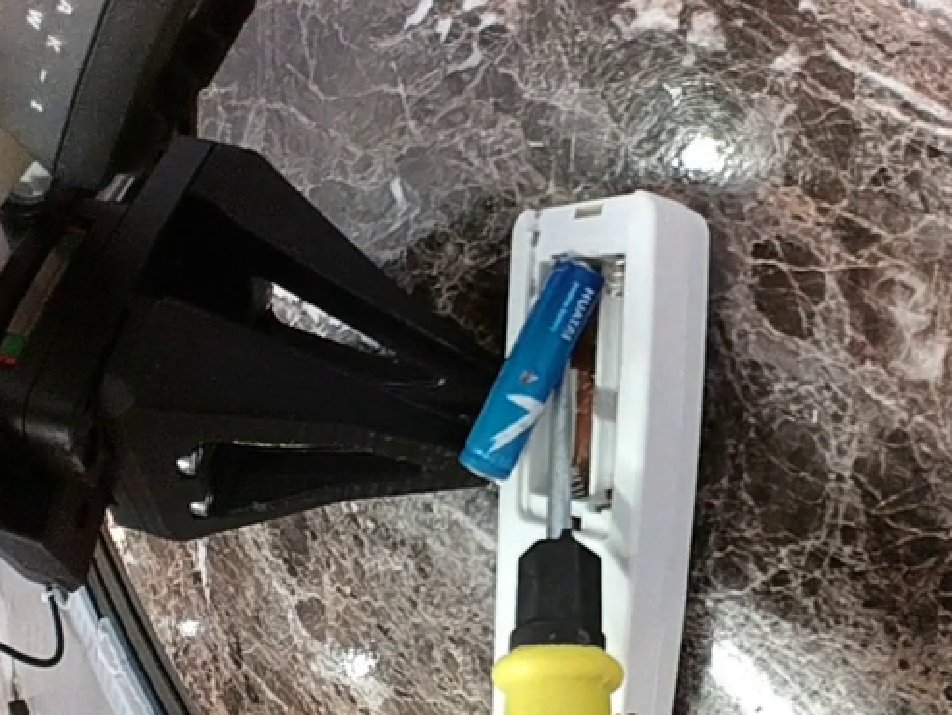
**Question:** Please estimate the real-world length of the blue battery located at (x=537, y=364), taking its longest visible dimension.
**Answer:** Approximately 4.3 cm.

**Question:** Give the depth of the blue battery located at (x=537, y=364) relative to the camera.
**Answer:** Approximately 11.8 cm.

